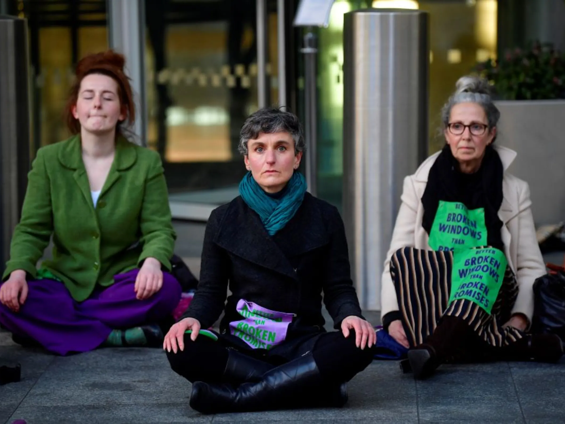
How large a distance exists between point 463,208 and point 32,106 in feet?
19.1

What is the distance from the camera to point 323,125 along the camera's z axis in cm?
824

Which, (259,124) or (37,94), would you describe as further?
(37,94)

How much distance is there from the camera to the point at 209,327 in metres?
4.41

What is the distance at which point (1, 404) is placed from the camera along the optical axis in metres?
4.17

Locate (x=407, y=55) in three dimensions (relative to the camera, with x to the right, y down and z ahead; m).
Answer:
(0.62, -0.77, 5.47)

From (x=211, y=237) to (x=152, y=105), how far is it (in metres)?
4.41

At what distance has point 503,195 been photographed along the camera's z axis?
15.9ft

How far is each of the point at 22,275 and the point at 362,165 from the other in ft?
5.75

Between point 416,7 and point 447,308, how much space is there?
14.7 ft

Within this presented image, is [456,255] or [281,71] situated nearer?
[456,255]

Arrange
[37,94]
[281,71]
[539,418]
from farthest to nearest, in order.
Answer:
1. [37,94]
2. [281,71]
3. [539,418]

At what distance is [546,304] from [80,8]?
5.61m

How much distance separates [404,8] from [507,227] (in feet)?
4.68

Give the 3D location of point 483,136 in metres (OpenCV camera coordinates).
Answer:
(0.86, -0.32, 4.78)

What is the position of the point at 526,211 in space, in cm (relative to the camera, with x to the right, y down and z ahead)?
(106, 0, 484)

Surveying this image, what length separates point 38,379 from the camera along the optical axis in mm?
4518

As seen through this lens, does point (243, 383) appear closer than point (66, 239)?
Yes

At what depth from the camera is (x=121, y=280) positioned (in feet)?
16.7

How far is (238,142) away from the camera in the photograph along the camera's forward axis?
8469 mm

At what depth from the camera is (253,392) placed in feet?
13.0

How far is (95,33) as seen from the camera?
933cm

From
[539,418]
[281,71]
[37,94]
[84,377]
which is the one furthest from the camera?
[37,94]
